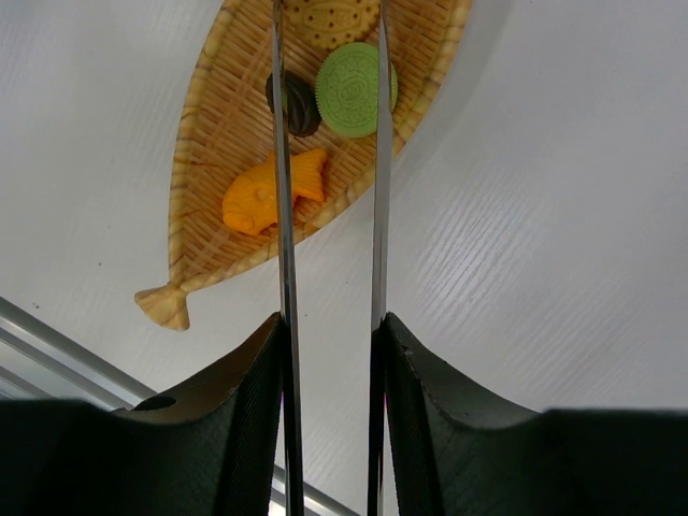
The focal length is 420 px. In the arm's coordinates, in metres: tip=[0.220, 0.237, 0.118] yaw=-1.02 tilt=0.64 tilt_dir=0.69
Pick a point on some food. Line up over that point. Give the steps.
Food: pixel (328, 24)
Where the gripper would land: (354, 253)
Error right in the picture ≈ -0.012 m
Error up in the picture ≈ 0.119 m
Picture right, in the arm's axes = (cos(yaw), sin(yaw)) = (cos(-1.02), sin(-1.02)) = (0.523, -0.852)
Picture up, in the arm's axes = (-sin(yaw), cos(yaw)) = (0.852, 0.523)
Move = error right × picture right + error up × picture up = -0.012 × (0.523, -0.852) + 0.119 × (0.852, 0.523) = (0.095, 0.072) m
Goal = tip + move = (0.220, 0.237) + (0.095, 0.072) = (0.315, 0.309) m
Length of the move = √(0.095² + 0.072²) = 0.119 m
Already lined up (within 0.02 m)? 0.119 ≥ 0.02, so no
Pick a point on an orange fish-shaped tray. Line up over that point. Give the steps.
Orange fish-shaped tray: pixel (226, 124)
Where the gripper would land: (354, 253)
Error right in the picture ≈ -0.067 m
Error up in the picture ≈ 0.073 m
Picture right, in the arm's axes = (cos(yaw), sin(yaw)) = (cos(-1.02), sin(-1.02)) = (0.523, -0.852)
Picture up, in the arm's axes = (-sin(yaw), cos(yaw)) = (0.852, 0.523)
Move = error right × picture right + error up × picture up = -0.067 × (0.523, -0.852) + 0.073 × (0.852, 0.523) = (0.027, 0.095) m
Goal = tip + move = (0.220, 0.237) + (0.027, 0.095) = (0.247, 0.332) m
Length of the move = √(0.027² + 0.095²) = 0.099 m
Already lined up (within 0.02 m)? 0.099 ≥ 0.02, so no
